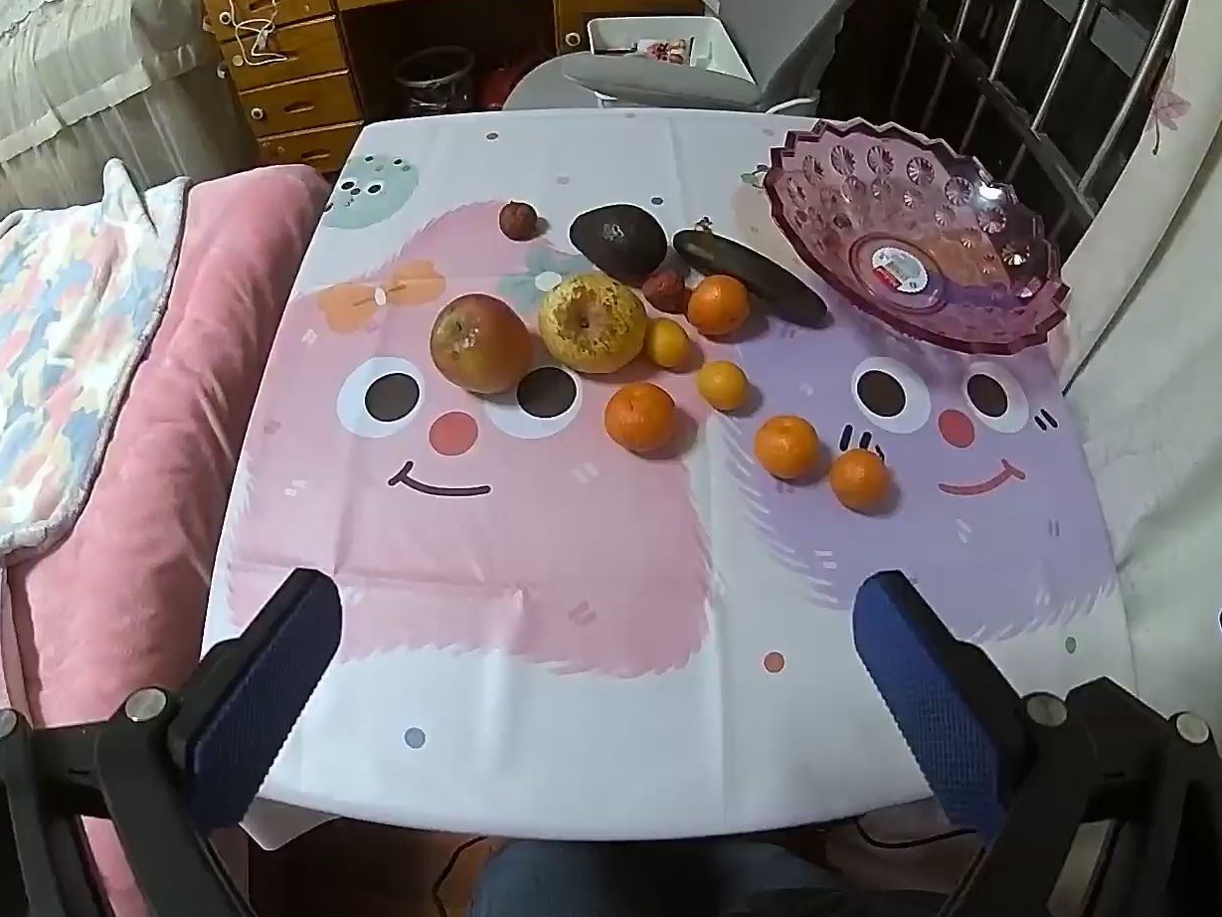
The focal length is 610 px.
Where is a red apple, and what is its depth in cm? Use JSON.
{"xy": [480, 345], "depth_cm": 38.8}
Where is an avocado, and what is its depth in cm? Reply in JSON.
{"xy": [618, 238], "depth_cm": 44.5}
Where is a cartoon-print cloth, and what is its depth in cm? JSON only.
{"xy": [591, 638], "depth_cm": 33.9}
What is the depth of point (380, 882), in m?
0.777
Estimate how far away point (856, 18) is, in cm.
84.2
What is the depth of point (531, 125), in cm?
60.2
